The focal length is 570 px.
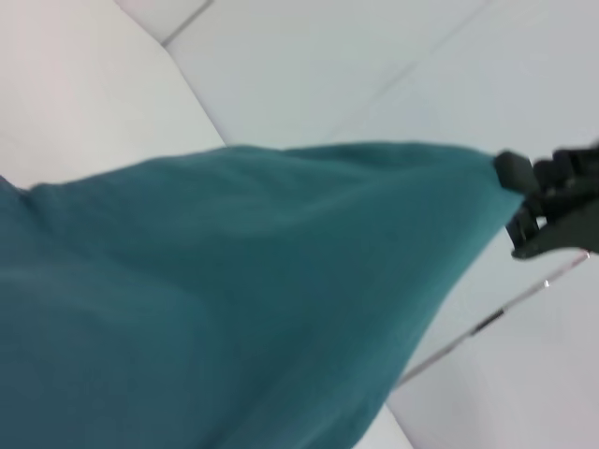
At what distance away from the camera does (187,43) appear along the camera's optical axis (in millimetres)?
1070

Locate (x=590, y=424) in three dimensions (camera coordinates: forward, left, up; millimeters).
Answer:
(679, -350, -232)

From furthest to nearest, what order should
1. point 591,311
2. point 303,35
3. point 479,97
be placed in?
point 303,35
point 479,97
point 591,311

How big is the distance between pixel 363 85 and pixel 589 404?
1.785 ft

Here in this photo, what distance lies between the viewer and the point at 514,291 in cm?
74.5

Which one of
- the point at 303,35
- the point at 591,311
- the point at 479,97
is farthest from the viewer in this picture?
the point at 303,35

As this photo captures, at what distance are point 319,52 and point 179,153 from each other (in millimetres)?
373

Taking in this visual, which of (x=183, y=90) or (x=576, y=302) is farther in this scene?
(x=183, y=90)

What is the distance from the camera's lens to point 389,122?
87.1cm

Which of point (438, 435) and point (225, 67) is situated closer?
point (438, 435)

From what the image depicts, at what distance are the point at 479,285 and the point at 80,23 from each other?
0.605 metres

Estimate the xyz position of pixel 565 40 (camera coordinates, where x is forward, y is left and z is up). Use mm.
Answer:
(794, -376, 260)

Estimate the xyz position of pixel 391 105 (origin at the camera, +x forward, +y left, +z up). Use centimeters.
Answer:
(87.7, -15.1, 18.9)

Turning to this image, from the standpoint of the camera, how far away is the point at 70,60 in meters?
0.574

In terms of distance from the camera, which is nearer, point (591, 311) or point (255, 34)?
point (591, 311)

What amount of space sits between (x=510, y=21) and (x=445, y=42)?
9.4cm

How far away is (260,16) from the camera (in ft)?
3.323

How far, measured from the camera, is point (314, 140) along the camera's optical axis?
3.010ft

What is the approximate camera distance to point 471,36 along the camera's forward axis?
2.788 ft

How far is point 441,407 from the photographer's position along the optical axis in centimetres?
74.8

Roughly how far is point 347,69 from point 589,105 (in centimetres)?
35.5

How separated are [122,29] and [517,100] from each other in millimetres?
591

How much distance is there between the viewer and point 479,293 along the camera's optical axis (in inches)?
29.99
